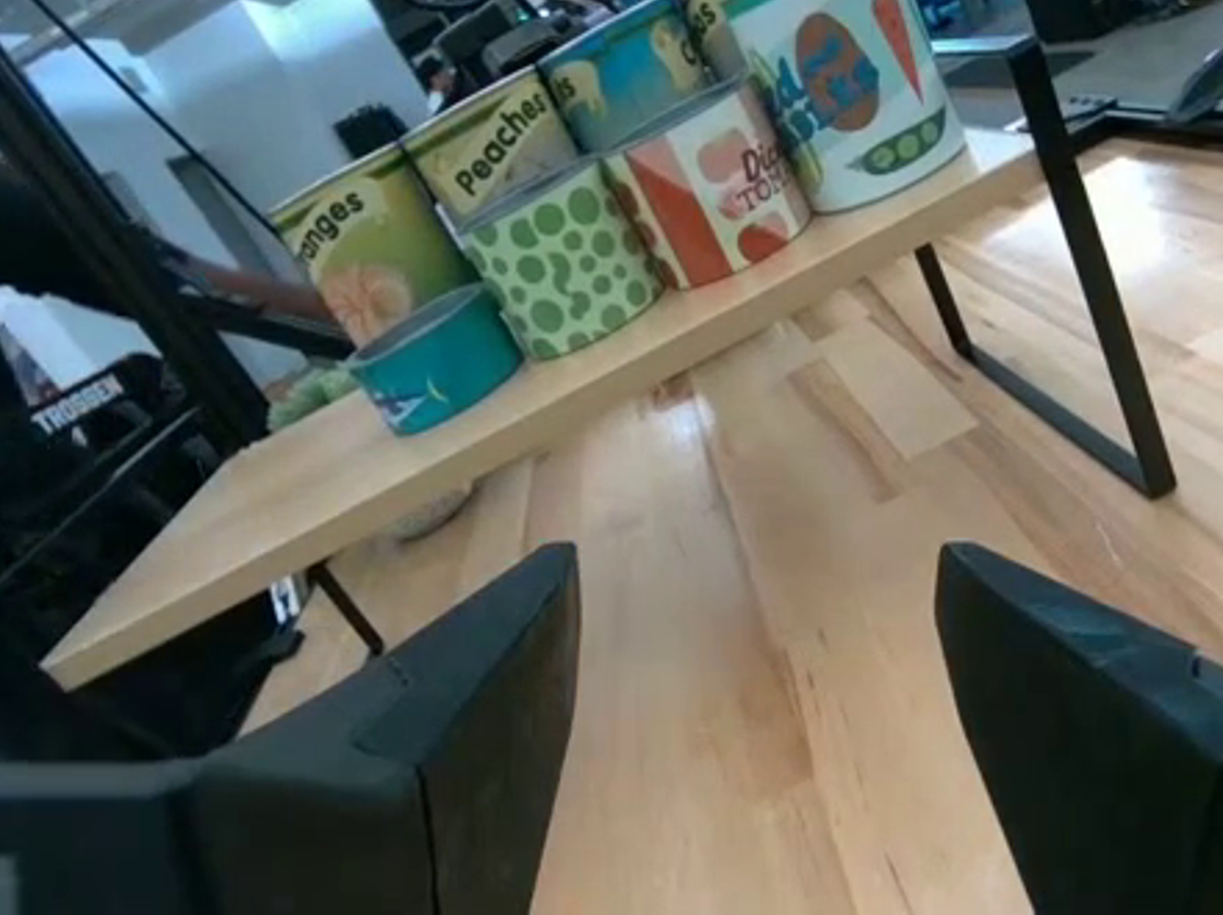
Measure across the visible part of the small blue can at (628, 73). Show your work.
Real size: about 6.4 cm
Edge pixels: (562, 110), (690, 39)
Apparent size = sqrt((690 - 562)^2 + (110 - 39)^2) = 146 px
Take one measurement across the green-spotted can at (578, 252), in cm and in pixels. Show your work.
Real size: about 5.7 cm
Edge pixels: (498, 298), (629, 225)
Apparent size = sqrt((629 - 498)^2 + (298 - 225)^2) = 150 px
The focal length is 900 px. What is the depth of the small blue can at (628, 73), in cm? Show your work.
Depth = focal length * real size / apparent size = 900 * 6.4 / 146 = 39.5 cm
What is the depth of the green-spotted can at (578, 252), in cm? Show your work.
Depth = focal length * real size / apparent size = 900 * 5.7 / 150 = 34.2 cm
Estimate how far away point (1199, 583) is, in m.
0.30
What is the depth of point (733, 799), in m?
0.31
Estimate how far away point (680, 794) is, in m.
0.33
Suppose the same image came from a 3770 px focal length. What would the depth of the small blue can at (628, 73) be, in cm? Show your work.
Depth = focal length * real size / apparent size = 3770 * 6.4 / 146 = 165.3 cm
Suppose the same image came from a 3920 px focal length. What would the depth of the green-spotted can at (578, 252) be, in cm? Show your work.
Depth = focal length * real size / apparent size = 3920 * 5.7 / 150 = 149.0 cm
